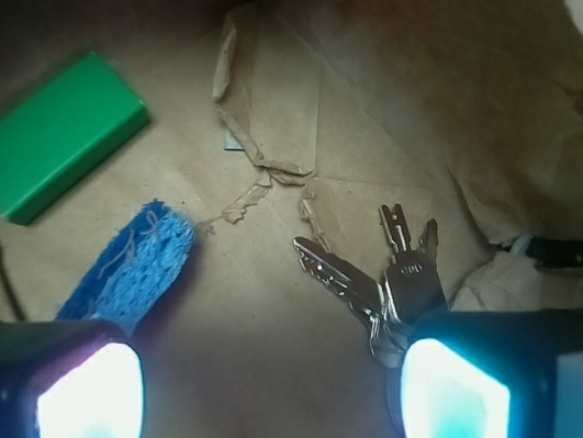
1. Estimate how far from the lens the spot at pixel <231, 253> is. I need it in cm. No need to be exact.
Approx. 14 cm.
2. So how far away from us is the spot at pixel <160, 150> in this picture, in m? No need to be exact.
Approx. 0.14 m.
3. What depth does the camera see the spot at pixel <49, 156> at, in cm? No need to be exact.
Approx. 11 cm.
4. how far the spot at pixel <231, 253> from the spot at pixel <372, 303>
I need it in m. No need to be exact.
Approx. 0.06 m.
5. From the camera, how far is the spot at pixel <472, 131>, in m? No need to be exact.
Approx. 0.14 m.
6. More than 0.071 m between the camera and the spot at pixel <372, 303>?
Yes.
